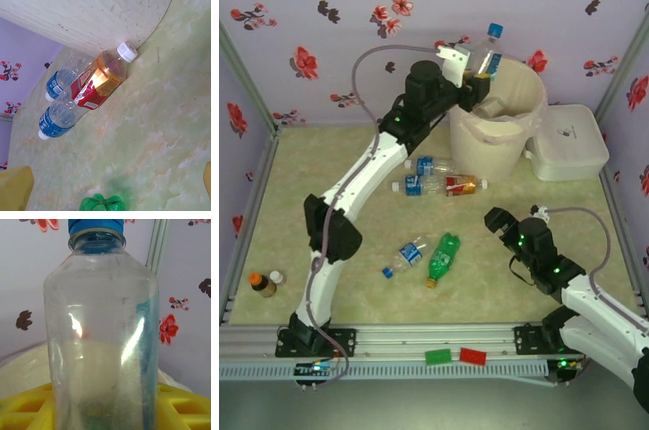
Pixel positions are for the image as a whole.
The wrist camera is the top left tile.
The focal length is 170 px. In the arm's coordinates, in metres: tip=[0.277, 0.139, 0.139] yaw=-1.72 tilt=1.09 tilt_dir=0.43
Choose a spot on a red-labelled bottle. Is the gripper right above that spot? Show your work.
Red-labelled bottle: pixel (102, 81)
Going straight down, the gripper lands at: (209, 173)
Gap right in the image ~ -0.109 m
Gap up in the image ~ 0.137 m
Image right, in the arm's axes = (cos(yaw), sin(yaw)) = (cos(-1.72), sin(-1.72)) = (-0.149, -0.989)
Image up, in the arm's axes = (-sin(yaw), cos(yaw)) = (0.989, -0.149)
Move = gap right * image right + gap up * image up = -0.109 * (-0.149, -0.989) + 0.137 * (0.989, -0.149) = (0.152, 0.087) m
New position = tip + move = (0.277, 0.139) + (0.152, 0.087) = (0.429, 0.226) m
Length of the move = sqrt(0.152**2 + 0.087**2) = 0.175 m
Lined up (within 0.02 m)? 0.175 >= 0.02, so no
